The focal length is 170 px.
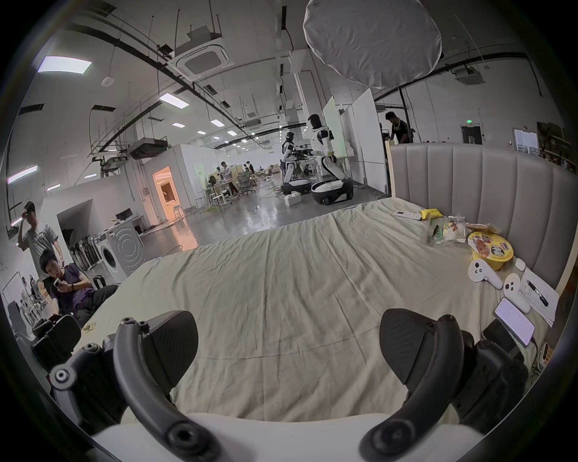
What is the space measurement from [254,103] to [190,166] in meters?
3.852

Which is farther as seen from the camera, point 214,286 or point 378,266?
point 214,286

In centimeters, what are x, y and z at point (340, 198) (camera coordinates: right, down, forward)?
(85.5, -54.7, 272.0)

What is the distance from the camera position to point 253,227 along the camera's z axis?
2812 mm

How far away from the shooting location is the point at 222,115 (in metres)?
5.666

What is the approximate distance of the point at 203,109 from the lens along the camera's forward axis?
506.7 centimetres

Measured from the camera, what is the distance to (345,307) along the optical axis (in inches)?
15.11

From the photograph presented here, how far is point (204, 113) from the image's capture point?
17.661 ft

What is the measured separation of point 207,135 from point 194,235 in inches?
212.63

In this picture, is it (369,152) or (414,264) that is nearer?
(414,264)

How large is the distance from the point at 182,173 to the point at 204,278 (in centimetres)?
684.2

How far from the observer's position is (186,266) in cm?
80.1

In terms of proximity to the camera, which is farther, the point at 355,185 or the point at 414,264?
the point at 355,185

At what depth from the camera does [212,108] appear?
5.137 metres

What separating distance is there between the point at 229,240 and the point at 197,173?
22.407ft

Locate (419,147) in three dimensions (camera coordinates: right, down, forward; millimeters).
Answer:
(662, -426, 632)

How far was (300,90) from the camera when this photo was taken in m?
4.537

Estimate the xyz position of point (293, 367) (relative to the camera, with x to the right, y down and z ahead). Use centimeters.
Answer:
(0.9, 27.0, 27.0)

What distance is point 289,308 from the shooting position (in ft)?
1.394

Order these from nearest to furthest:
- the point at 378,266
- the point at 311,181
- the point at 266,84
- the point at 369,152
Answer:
the point at 378,266, the point at 369,152, the point at 311,181, the point at 266,84

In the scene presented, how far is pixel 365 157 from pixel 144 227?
7764 mm

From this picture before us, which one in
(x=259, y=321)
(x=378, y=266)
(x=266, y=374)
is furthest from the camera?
(x=378, y=266)

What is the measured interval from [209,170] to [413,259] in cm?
746.8
